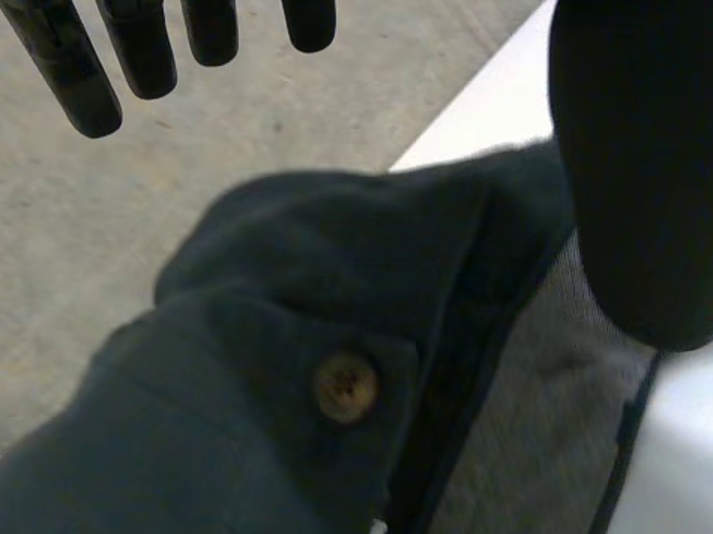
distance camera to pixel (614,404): 161mm
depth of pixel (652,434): 160mm
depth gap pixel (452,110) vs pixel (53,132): 87mm
